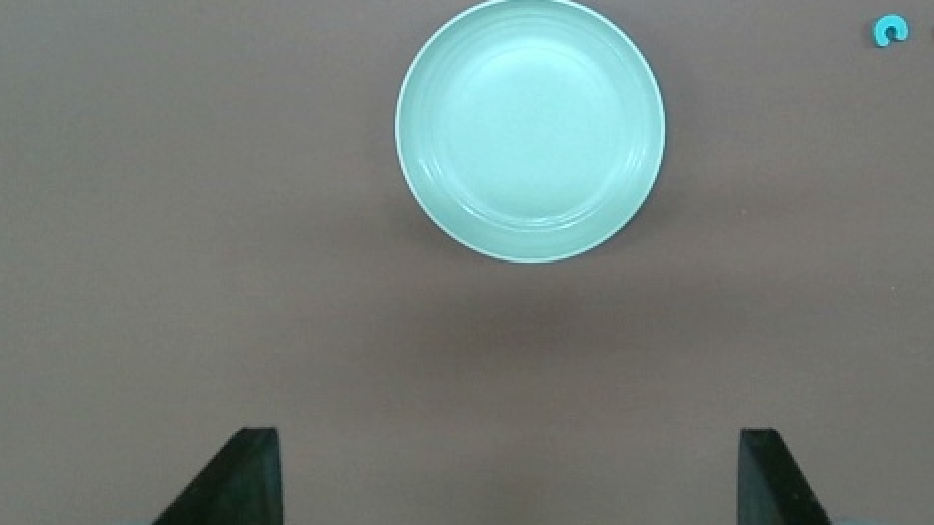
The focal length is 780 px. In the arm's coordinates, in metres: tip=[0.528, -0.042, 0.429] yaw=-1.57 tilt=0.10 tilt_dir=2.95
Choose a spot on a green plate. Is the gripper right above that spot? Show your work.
Green plate: pixel (528, 127)
Going straight down, the gripper lands at: (556, 126)
Offset right in the image ≈ -0.022 m
Offset up in the image ≈ 0.000 m
Image right, in the arm's axes = (cos(yaw), sin(yaw)) = (cos(-1.57), sin(-1.57)) = (0.001, -1.000)
Image up, in the arm's axes = (-sin(yaw), cos(yaw)) = (1.000, 0.001)
Move = offset right * image right + offset up * image up = -0.022 * (0.001, -1.000) + 0.000 * (1.000, 0.001) = (0.000, 0.022) m
New position = tip + move = (0.528, -0.042) + (0.000, 0.022) = (0.528, -0.020) m
Distance to move = sqrt(0.000^2 + 0.022^2) = 0.022 m
Lined up (within 0.02 m)? 0.022 >= 0.02, so no
